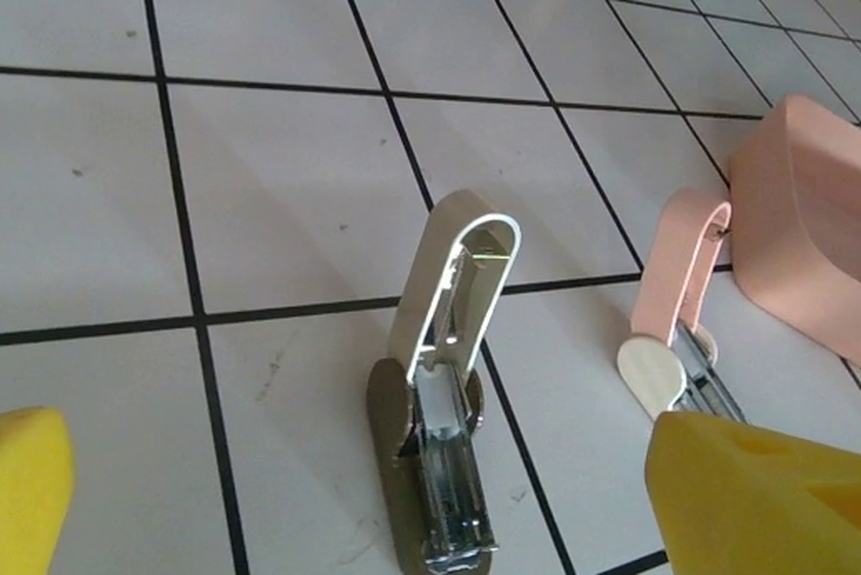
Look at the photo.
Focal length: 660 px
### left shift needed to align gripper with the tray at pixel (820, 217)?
no

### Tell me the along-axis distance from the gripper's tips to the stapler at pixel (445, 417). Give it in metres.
To be level with the stapler at pixel (445, 417), the gripper must still advance 0.076 m.

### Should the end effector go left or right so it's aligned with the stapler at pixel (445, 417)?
Horizontally, the stapler at pixel (445, 417) is offset from the gripper to the right.

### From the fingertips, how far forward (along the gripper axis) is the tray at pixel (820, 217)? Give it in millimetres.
The forward offset of the tray at pixel (820, 217) from the gripper's fingertips along the gripper's pointing direction is 264 mm.

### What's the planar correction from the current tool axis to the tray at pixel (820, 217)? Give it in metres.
The alignment correction needed for the tray at pixel (820, 217) in the end effector's frame is 0.267 m right and 0.102 m down.

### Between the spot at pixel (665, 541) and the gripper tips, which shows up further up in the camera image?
In the camera image, the gripper tips appear further up.

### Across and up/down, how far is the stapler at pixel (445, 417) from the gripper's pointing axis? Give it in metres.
The alignment correction needed for the stapler at pixel (445, 417) in the gripper frame is 0.026 m right and 0.070 m down.

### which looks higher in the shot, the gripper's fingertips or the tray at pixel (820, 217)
In the shot, the tray at pixel (820, 217) appears higher than the gripper's fingertips.

